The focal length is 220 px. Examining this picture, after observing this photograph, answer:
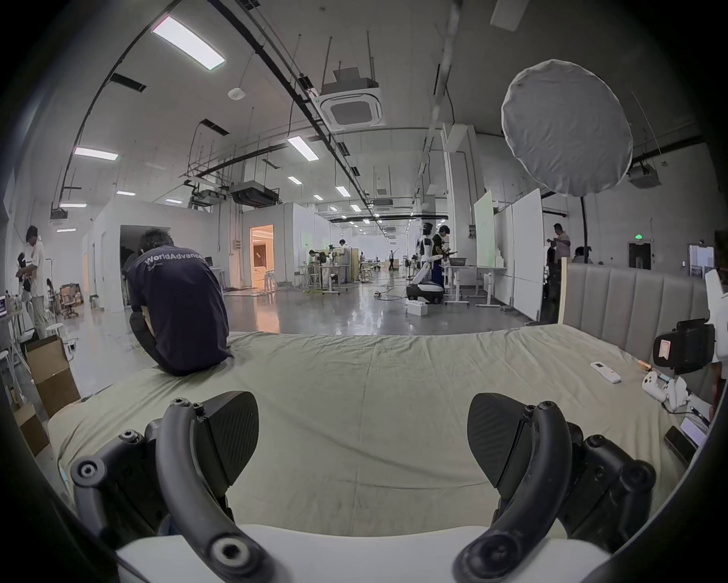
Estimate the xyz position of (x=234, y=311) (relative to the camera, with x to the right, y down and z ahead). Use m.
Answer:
(-2.766, 0.390, 4.050)

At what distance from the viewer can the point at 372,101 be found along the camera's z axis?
2.369 m

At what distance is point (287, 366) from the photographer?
27.85 inches

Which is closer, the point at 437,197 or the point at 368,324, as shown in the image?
the point at 368,324

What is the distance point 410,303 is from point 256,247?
620.7 centimetres

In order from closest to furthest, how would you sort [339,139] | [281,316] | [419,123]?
[281,316] → [419,123] → [339,139]

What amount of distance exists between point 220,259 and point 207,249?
0.704 m

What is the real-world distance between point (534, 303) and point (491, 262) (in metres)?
1.369

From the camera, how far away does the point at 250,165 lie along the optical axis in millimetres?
5885

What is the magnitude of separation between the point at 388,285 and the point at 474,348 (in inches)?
211.90

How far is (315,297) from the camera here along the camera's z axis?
17.131 feet

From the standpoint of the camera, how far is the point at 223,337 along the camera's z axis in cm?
71.9

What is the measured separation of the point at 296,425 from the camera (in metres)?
0.410

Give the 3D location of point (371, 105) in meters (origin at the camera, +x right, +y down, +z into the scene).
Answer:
(0.110, -2.815, 2.459)

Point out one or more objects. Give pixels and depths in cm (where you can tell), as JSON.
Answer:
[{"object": "phone", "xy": [680, 445]}, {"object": "person", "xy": [178, 307], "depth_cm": 53.8}]

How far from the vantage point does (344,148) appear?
6.166m

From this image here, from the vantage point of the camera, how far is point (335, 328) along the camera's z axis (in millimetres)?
2891

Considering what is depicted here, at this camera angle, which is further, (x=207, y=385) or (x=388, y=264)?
(x=388, y=264)
